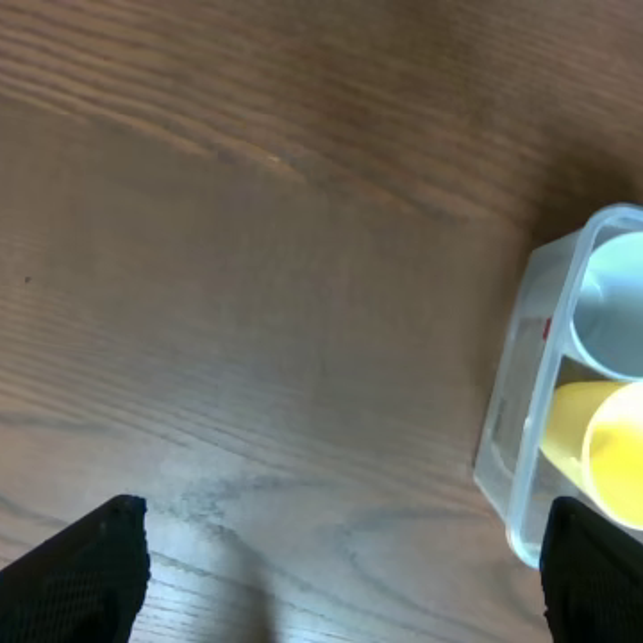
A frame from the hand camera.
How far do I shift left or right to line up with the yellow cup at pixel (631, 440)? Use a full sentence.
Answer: The left-right offset of the yellow cup at pixel (631, 440) with respect to the end effector is 16.8 centimeters right.
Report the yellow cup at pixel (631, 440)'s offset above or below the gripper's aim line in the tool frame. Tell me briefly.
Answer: Move 13.2 centimeters down.
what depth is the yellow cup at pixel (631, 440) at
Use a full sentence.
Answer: The camera sees the yellow cup at pixel (631, 440) at a depth of 32.8 centimeters.
